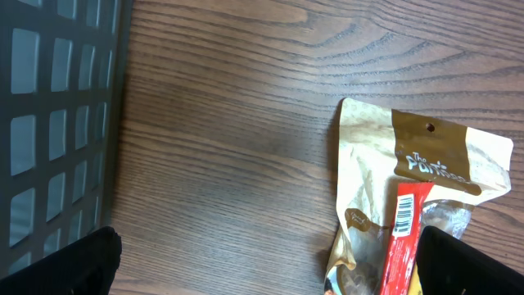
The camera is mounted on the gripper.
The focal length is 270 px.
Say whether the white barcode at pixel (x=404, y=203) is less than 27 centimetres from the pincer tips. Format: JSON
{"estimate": true}
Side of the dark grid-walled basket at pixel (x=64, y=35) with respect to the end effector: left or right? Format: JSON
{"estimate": "left"}
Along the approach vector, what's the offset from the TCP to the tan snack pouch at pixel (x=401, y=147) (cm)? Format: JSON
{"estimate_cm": 12.2}
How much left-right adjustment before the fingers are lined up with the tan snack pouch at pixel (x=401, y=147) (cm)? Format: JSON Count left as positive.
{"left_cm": -11.3}
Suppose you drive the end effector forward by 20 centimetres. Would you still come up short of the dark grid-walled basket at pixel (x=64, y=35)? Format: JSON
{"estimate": false}
